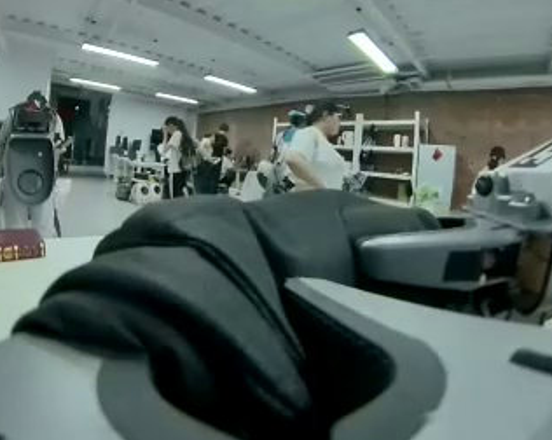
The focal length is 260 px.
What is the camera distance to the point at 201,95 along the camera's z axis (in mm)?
4697

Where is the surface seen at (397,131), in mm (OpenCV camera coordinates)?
(1981, -1346, 3847)

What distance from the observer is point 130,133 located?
15.412 feet

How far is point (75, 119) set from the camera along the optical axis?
13.983 ft

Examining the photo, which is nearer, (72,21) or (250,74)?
(72,21)

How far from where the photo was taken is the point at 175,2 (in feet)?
7.287

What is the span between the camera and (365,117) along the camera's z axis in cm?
423.7

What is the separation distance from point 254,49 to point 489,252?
154.23 inches

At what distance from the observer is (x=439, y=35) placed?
2.464 meters

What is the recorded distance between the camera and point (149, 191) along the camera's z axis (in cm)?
445.0

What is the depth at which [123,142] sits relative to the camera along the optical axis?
4605 mm

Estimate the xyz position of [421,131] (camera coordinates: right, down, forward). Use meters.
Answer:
(2.312, -1.283, 3.653)

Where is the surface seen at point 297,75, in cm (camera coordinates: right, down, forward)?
(41.2, -257.2, 422.5)

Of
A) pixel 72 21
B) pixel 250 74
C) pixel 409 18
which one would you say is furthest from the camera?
pixel 250 74

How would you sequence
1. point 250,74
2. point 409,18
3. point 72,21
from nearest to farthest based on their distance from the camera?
point 409,18
point 72,21
point 250,74

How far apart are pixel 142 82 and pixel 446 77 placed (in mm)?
5514

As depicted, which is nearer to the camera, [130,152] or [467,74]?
[467,74]

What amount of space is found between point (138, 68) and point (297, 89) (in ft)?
10.374

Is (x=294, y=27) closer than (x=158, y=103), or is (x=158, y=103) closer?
(x=294, y=27)

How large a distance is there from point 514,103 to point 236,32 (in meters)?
4.317

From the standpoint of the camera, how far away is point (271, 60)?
3.520 meters

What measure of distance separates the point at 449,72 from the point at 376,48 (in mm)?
1768

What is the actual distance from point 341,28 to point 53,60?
17.156 ft
